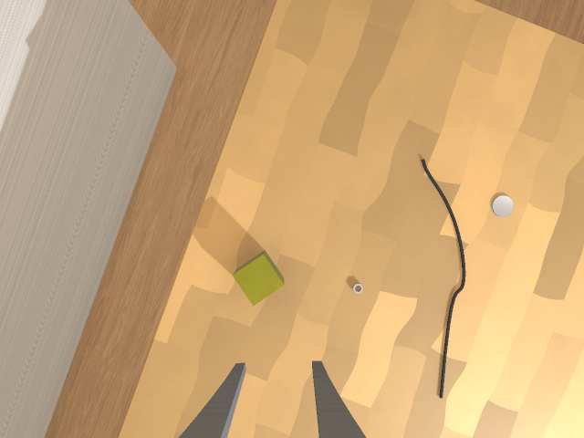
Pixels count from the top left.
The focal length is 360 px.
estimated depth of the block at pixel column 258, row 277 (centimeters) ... 32.7
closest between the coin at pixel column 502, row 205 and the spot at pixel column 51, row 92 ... coin at pixel column 502, row 205
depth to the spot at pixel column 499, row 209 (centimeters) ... 36.5
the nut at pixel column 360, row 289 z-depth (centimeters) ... 36.0
